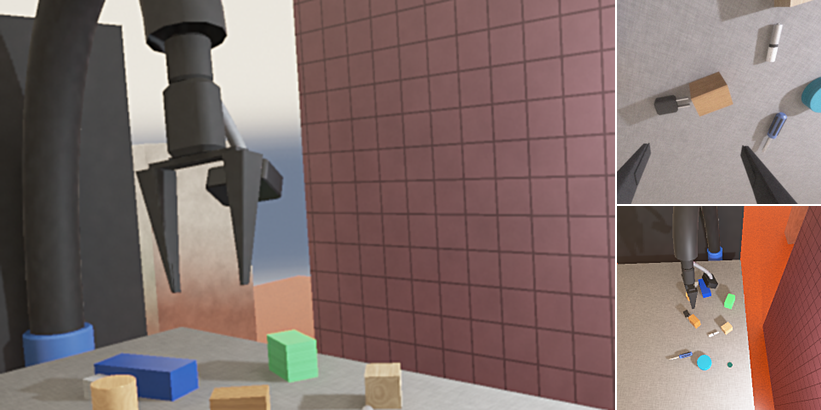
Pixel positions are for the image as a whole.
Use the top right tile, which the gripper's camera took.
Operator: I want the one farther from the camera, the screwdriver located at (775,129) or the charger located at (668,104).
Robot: The screwdriver is further.
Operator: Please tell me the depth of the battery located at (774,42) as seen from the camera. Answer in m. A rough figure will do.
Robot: It's about 0.20 m away.
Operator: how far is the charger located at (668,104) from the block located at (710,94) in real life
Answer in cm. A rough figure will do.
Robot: roughly 7 cm
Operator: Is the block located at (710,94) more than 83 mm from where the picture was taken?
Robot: yes
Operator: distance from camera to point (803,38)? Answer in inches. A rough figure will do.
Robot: Point (803,38) sits about 9 in away.
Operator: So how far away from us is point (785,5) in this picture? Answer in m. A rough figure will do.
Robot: Approximately 0.17 m.
